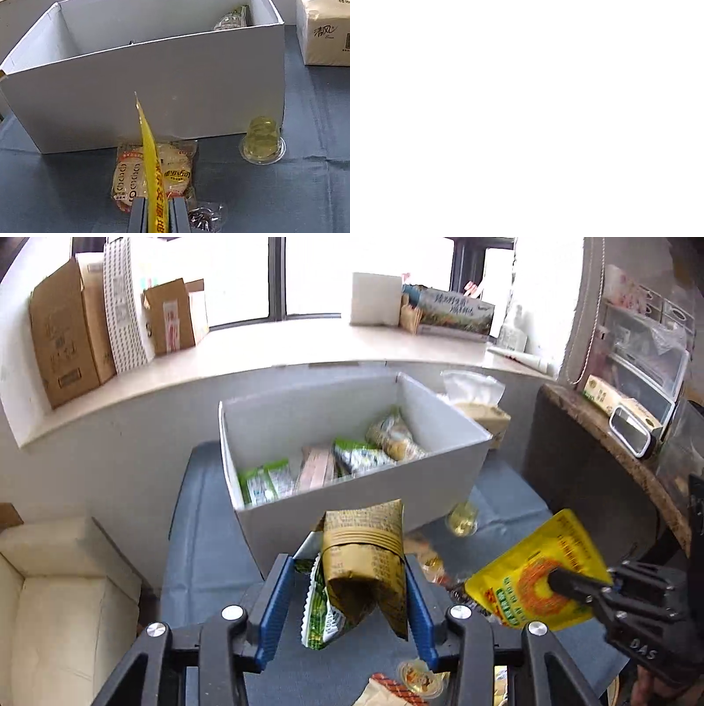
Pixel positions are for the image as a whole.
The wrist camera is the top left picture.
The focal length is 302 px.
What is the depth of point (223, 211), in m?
0.25
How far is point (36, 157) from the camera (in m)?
0.35
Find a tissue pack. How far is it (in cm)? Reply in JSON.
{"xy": [346, 30], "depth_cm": 30.1}
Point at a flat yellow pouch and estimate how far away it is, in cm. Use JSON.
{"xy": [154, 181], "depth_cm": 10.0}
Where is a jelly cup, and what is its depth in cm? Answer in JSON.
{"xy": [263, 141], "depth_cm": 27.1}
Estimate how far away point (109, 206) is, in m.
0.28
